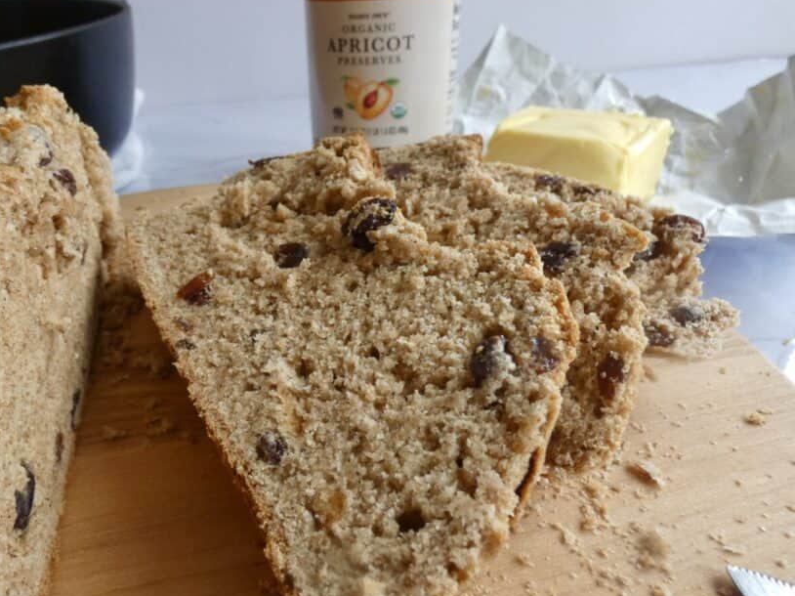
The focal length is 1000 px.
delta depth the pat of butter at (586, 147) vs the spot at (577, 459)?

About 5.4 inches.

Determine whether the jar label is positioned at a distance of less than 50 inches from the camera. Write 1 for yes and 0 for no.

1

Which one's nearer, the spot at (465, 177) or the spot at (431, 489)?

The spot at (431, 489).

